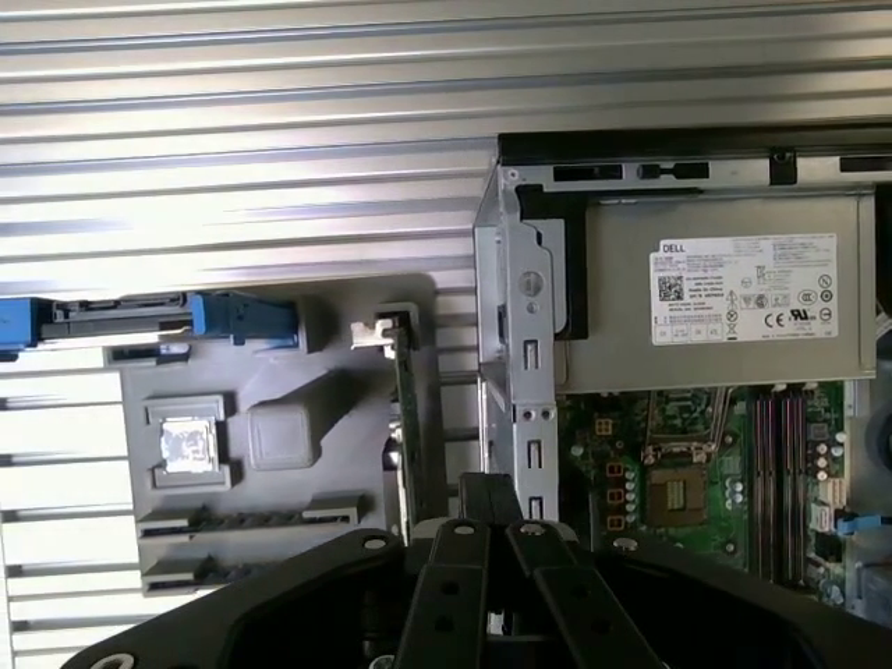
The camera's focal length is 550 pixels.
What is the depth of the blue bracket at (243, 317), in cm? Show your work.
Actual size ≈ 2.3 cm
Edge pixels: (243, 294), (243, 343)
Apparent size = 343 − 294 = 49 px
Depth = focal length × actual size / apparent size = 550 × 2.3 / 49 = 25.8 cm
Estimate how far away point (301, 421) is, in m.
0.236
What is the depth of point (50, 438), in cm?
37.9
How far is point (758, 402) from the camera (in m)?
0.364
